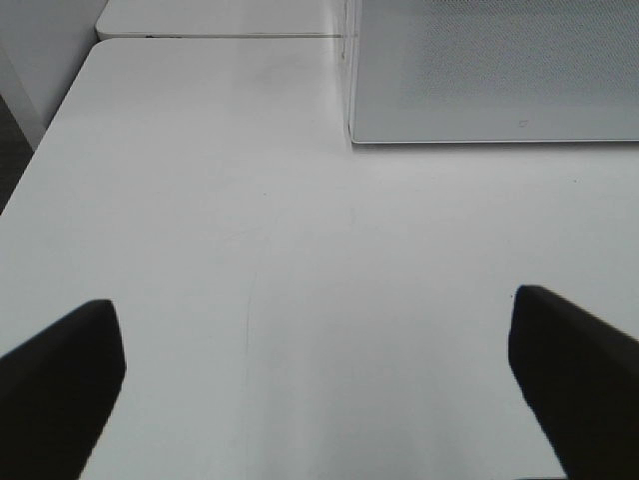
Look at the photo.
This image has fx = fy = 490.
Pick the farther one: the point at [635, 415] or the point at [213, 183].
The point at [213, 183].
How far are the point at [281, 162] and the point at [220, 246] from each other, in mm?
127 mm.
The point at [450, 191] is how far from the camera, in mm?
505 mm.
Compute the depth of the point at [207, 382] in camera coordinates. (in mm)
375 mm.
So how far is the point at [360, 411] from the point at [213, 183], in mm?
275 mm.
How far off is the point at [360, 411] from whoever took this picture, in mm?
359 mm.
